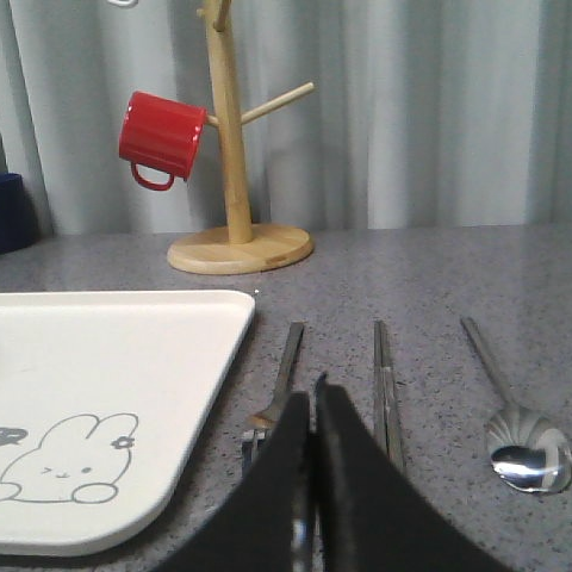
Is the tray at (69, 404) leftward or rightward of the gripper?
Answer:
left
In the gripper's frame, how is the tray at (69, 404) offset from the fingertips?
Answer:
left 0.141 metres; down 0.121 metres; forward 0.194 metres
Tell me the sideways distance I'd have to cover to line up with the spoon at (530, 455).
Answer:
right 0.098 metres
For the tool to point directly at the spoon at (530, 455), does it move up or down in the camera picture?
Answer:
down
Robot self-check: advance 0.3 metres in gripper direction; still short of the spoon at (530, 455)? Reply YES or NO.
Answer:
NO
